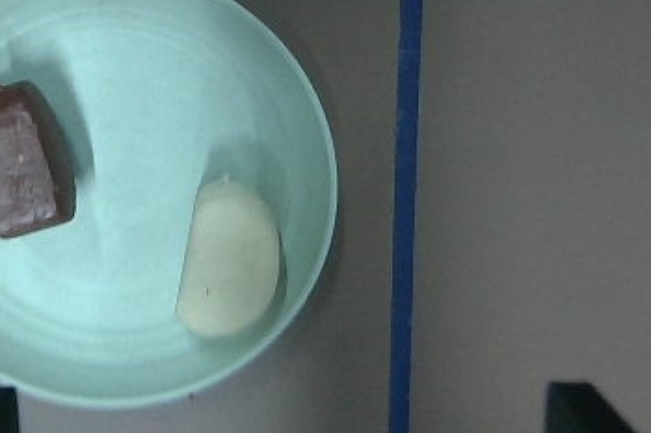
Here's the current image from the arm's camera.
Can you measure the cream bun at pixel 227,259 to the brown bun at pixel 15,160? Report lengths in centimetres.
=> About 9.7cm
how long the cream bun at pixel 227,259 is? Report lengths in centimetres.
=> About 6.6cm
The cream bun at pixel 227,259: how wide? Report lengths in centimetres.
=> About 4.0cm
